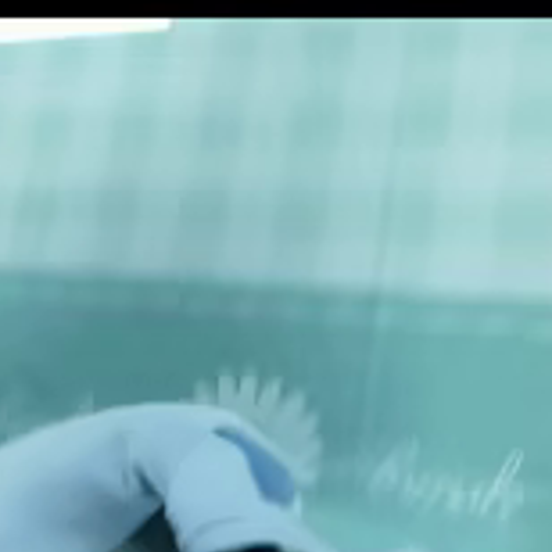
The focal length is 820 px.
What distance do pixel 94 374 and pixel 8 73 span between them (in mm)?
277

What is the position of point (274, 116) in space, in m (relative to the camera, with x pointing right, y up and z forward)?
(-0.002, 0.117, 0.626)

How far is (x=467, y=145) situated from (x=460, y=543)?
0.263 m

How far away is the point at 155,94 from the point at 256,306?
0.196 meters

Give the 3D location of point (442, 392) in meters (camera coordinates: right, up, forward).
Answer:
(0.106, -0.075, 0.534)

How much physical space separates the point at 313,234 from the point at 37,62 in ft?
0.946

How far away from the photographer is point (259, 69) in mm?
639

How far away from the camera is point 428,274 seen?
56.1 cm

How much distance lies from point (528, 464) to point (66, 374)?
32.7 centimetres

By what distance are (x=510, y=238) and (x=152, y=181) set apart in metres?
0.262

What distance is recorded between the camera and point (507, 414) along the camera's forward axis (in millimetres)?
520

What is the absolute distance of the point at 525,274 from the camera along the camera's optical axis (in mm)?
544

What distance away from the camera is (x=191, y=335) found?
23.16 inches

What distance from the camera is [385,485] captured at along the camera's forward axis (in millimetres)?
530

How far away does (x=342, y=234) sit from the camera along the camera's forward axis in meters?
0.585

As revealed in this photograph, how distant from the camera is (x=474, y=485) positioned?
20.28 inches

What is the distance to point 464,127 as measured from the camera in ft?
1.932

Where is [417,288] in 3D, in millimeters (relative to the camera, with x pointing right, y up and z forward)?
(93, -9, 560)
